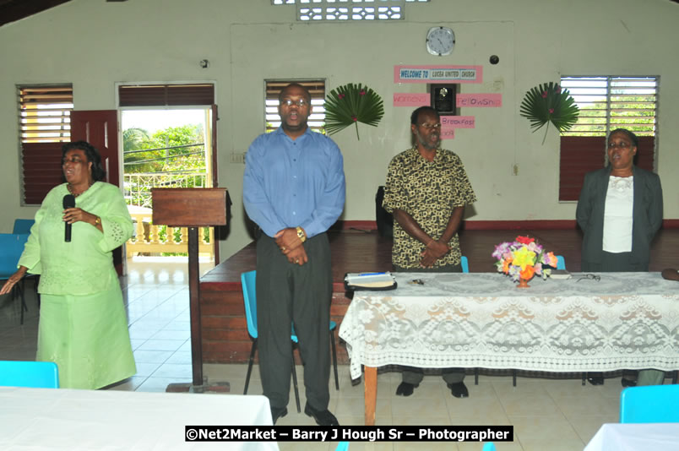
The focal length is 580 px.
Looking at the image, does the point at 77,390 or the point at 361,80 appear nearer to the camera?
the point at 77,390

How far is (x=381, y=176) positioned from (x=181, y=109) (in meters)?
2.98

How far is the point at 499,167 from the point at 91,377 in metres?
6.32

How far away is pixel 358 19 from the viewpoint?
7.94 metres

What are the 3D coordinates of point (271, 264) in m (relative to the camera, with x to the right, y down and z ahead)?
(-0.35, 0.20, 2.99)

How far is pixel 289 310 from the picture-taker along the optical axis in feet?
9.91

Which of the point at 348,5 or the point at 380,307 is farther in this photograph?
the point at 348,5

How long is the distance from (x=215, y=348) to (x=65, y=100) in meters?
5.65

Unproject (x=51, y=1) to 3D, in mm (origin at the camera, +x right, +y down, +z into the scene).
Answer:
(-3986, -3099, 7984)

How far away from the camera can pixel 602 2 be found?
791cm

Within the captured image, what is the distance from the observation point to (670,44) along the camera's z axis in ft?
26.1

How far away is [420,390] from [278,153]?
1786 mm

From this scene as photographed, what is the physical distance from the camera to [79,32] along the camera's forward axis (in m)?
8.09

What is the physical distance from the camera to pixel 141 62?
26.6 ft

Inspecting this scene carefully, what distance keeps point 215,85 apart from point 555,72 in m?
4.72

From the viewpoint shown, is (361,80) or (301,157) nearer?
(301,157)

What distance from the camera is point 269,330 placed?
3010 mm

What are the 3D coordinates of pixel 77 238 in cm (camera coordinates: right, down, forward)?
(-141, 7, 311)

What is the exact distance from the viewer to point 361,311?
2.88 m

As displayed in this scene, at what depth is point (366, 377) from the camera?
2.97 meters

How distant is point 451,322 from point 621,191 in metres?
1.52

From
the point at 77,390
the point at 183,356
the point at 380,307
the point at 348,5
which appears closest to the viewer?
the point at 77,390

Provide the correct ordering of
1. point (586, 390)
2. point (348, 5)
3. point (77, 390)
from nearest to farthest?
1. point (77, 390)
2. point (586, 390)
3. point (348, 5)
